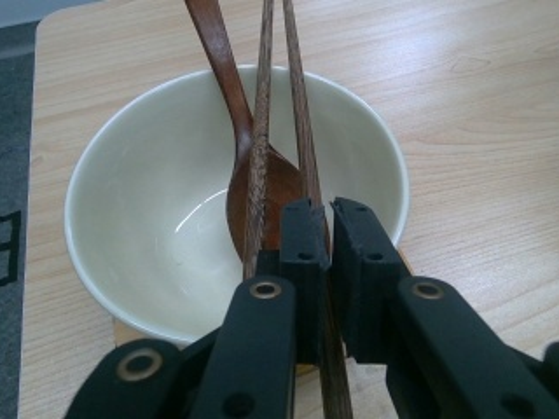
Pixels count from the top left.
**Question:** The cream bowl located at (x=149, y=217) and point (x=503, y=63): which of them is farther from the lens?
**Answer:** It would be point (x=503, y=63).

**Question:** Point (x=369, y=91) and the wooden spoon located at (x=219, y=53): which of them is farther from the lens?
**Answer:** It would be point (x=369, y=91).

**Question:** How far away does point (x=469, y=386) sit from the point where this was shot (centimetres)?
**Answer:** Its depth is about 5.0 centimetres.

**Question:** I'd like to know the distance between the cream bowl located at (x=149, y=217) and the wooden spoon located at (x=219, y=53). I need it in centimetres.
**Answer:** I get 7.8 centimetres.

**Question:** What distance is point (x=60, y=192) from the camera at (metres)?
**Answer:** The camera is 0.221 metres from point (x=60, y=192).

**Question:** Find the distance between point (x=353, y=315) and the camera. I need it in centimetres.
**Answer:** I'd estimate 8.0 centimetres.

